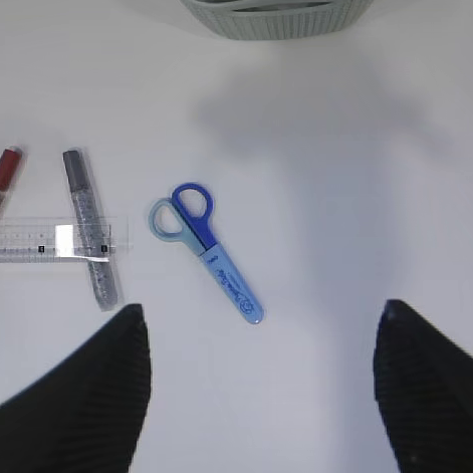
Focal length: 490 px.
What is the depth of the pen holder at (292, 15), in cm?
35.1
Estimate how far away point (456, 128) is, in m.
0.379
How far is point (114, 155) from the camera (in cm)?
40.3
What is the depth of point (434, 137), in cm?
38.0
